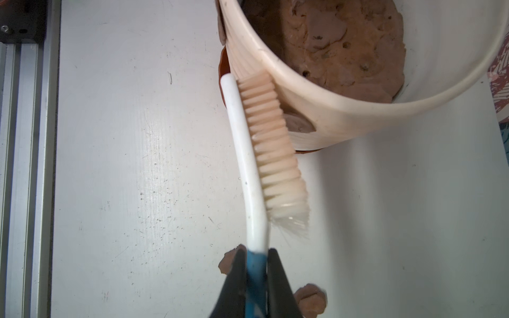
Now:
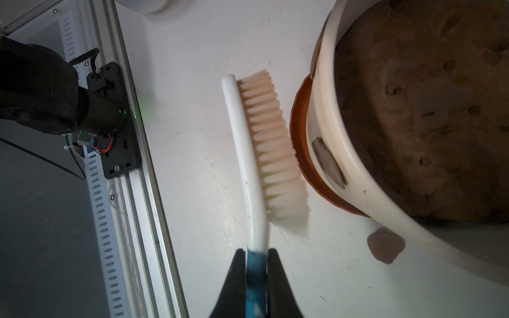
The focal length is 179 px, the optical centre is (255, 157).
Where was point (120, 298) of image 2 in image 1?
out of view
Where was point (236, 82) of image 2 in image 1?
moved
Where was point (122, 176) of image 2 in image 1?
[11, 46]
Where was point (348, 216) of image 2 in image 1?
hidden
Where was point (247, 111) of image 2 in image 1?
moved
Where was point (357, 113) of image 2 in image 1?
[268, 22]
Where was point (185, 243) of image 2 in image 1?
[75, 141]
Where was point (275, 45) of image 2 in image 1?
out of view
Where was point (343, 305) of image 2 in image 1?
[228, 229]
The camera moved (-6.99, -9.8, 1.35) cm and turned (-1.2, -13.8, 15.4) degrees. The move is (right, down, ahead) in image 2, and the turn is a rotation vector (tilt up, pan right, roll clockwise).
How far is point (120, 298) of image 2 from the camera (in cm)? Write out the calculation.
Same point in image 1: out of view, so can't triangulate
Estimated depth ≈ 30.3 cm
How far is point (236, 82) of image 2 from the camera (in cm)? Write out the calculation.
Same point in image 1: it moved, so can't triangulate
Estimated depth ≈ 10.2 cm
